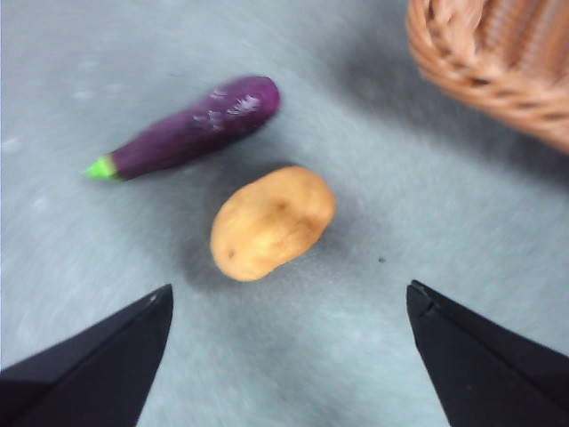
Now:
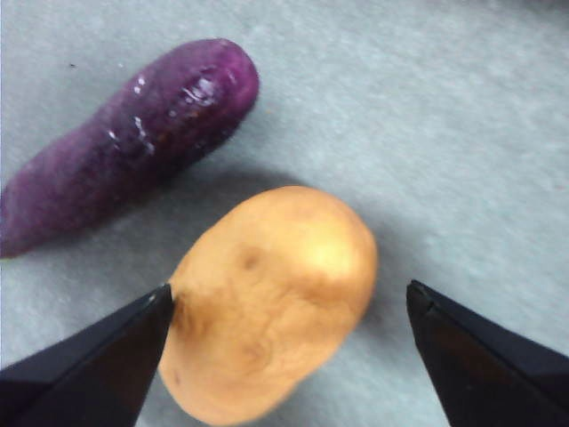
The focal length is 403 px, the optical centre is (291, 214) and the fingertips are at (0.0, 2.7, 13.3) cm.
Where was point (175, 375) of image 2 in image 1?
[230, 253]
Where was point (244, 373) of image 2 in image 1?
[271, 255]
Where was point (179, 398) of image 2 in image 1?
[225, 264]
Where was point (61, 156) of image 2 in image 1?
[167, 125]
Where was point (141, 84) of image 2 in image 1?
[215, 93]
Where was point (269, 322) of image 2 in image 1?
[289, 234]
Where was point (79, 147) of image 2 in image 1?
[177, 121]
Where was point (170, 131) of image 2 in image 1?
[228, 121]
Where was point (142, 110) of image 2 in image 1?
[214, 107]
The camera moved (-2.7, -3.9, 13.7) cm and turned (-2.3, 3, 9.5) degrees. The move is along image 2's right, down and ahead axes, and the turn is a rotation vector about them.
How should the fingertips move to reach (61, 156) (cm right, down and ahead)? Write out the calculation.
Same point in image 1: (167, 125)
Lens distortion: small
Without the rotation = (167, 125) rotated by (2.3, -3, -9.5) degrees = (128, 130)
Disparity in x = 128 - 61 = 67 px
Pixels from centre = 128 - 291 = -163 px
Depth = (focal length * move right - pixels from centre * move ahead) / disparity = (403 * (-2.7) - (-163) * 13.7) / 67 = (-1088.1 - (-2233.1)) / 67 = 1145 / 67 = 17.1 cm
Right of the camera = (x - centre x) * depth / focal length = (61 - 291) * 17.1 / 403 = -9.8 cm
Down from the camera = (y - centre y) * depth / focal length = (156 - 214) * 17.1 / 403 = -2.5 cm
Offset = (right, down, depth) - fingertips = (-9.8, -2.5, 17.1) - (0.0, 2.7, 13.3) = (-9.8, -5.2, 3.8) cm
Between the fingers? no
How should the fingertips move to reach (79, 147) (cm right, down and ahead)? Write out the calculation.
Same point in image 1: (177, 121)
Lens distortion: small
Without the rotation = (177, 121) rotated by (2.3, -3, -9.5) degrees = (137, 125)
Disparity in x = 137 - 79 = 58 px
Pixels from centre = 137 - 291 = -154 px
Depth = (focal length * move right - pixels from centre * move ahead) / disparity = (403 * (-2.7) - (-154) * 13.7) / 58 = (-1088.1 - (-2109.8)) / 58 = 1021.7 / 58 = 17.6 cm
Right of the camera = (x - centre x) * depth / focal length = (79 - 291) * 17.6 / 403 = -9.3 cm
Down from the camera = (y - centre y) * depth / focal length = (147 - 214) * 17.6 / 403 = -2.9 cm
Offset = (right, down, depth) - fingertips = (-9.3, -2.9, 17.6) - (0.0, 2.7, 13.3) = (-9.3, -5.6, 4.3) cm
Between the fingers? no
